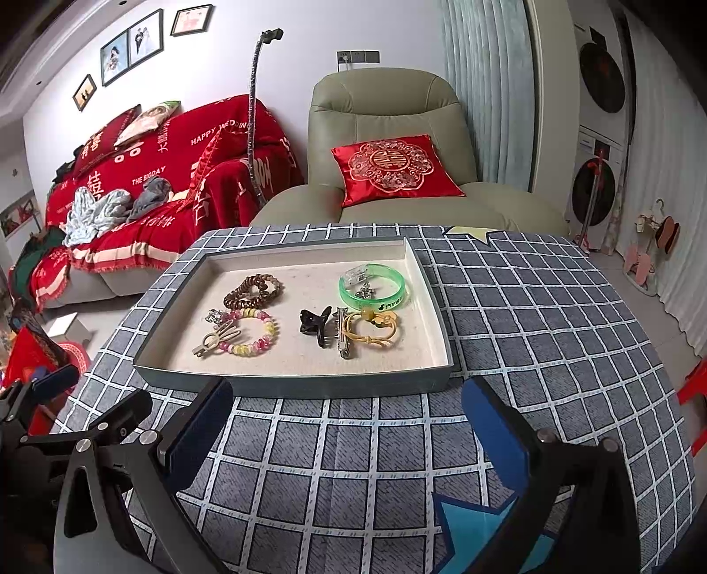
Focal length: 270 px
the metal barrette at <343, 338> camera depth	24.8 cm
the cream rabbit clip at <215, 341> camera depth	25.3 cm
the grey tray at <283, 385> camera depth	19.6 cm
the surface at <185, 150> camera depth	121.1 cm
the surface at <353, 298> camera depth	27.9 cm
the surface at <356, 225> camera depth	46.3 cm
